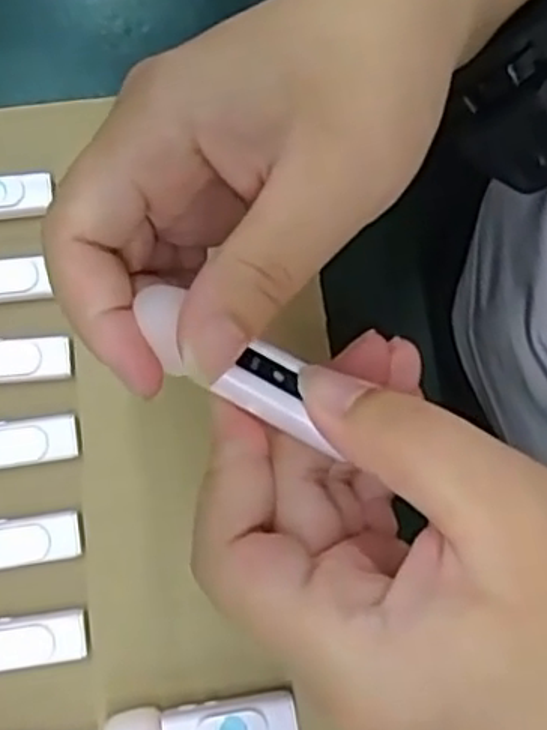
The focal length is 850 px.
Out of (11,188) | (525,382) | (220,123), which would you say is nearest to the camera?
(220,123)

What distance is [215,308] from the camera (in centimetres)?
19.0

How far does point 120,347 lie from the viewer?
0.195 metres

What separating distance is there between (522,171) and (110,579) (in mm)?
198

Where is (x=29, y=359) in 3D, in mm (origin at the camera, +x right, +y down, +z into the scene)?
(-90, -2, 306)

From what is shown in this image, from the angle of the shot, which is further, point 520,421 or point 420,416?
point 520,421

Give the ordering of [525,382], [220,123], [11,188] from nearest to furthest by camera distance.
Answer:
1. [220,123]
2. [11,188]
3. [525,382]

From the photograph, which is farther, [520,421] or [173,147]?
[520,421]

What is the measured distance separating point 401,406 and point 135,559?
0.157 meters

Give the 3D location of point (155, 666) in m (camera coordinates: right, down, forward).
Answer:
(-0.043, 0.105, 0.312)

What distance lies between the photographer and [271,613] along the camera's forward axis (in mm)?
185

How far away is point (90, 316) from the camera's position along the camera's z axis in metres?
0.192

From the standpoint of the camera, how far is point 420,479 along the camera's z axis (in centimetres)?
19.0

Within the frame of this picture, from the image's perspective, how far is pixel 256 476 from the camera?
0.202m

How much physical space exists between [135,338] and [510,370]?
239mm

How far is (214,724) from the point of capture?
29.9cm

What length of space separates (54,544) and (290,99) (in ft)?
0.615

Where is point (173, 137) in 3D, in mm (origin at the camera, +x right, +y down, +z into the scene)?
(-22, -51, 185)

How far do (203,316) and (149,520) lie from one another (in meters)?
0.147

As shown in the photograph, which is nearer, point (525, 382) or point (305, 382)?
point (305, 382)

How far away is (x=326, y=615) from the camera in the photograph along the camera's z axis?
0.601 ft

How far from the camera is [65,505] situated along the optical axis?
31.3 cm

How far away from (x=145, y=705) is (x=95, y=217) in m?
0.193
